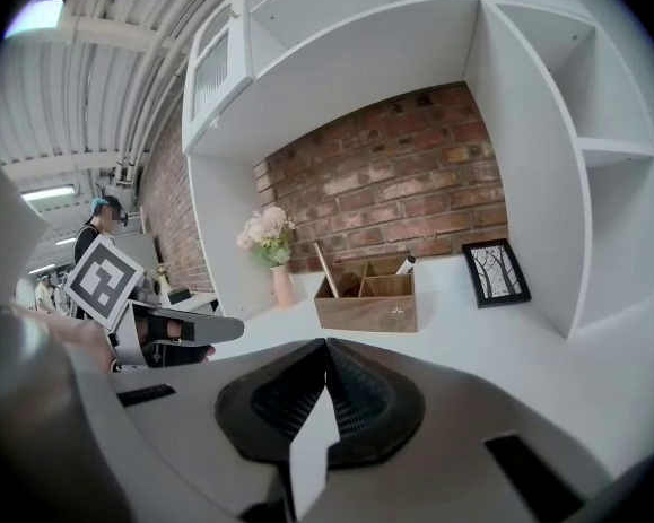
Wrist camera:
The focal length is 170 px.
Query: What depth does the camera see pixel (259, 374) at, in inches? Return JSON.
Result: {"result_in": 2.4}
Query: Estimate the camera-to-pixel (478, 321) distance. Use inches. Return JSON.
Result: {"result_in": 9.1}
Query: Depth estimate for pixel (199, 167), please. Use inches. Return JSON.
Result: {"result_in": 14.7}
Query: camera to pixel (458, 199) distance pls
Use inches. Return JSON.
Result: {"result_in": 14.6}
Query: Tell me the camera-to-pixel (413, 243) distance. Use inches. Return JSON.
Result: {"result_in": 17.8}
